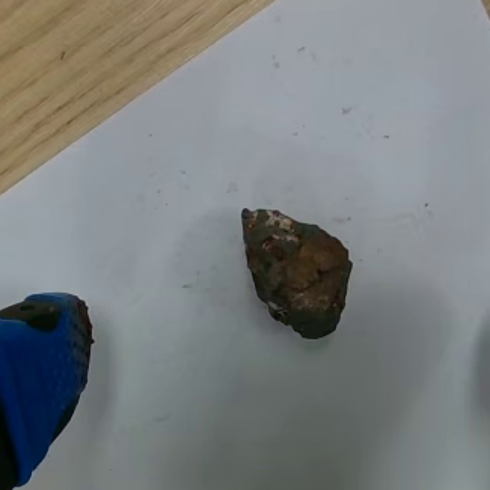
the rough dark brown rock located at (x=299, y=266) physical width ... 0.02 m
